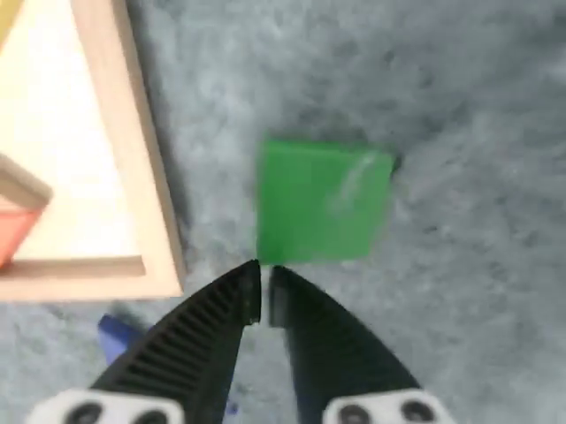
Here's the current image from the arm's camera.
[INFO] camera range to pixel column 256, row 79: 109 mm
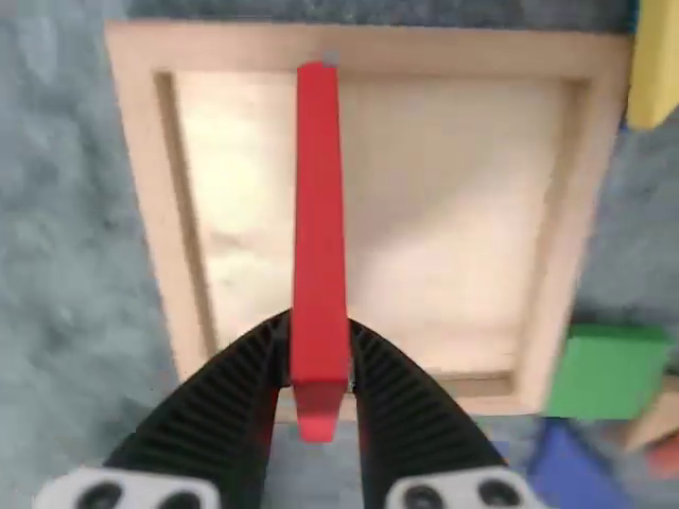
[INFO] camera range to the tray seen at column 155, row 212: 135 mm
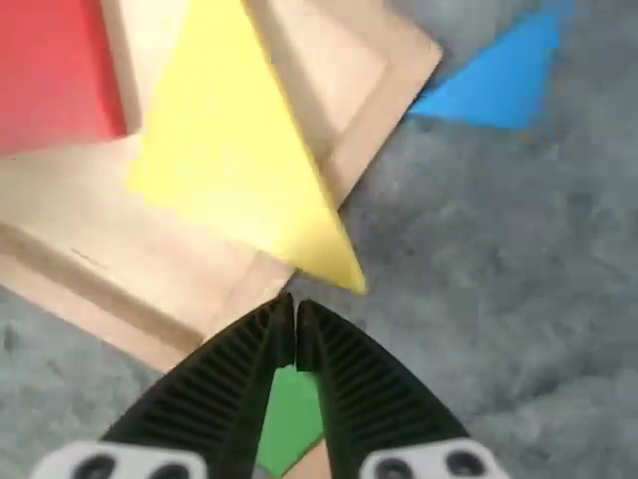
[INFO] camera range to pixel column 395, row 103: 124 mm
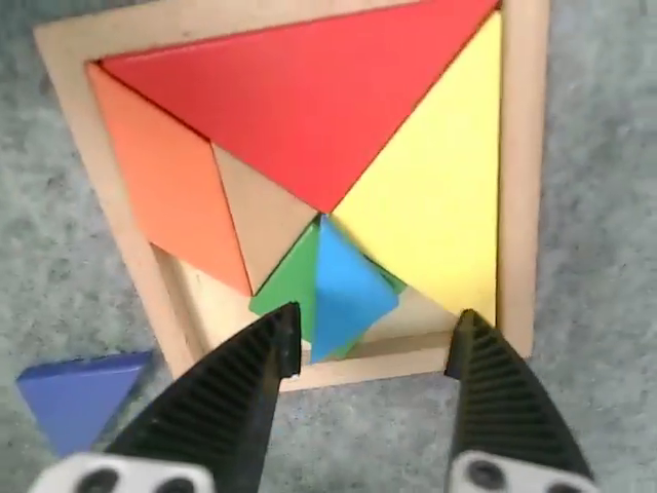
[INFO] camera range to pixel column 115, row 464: 72 mm
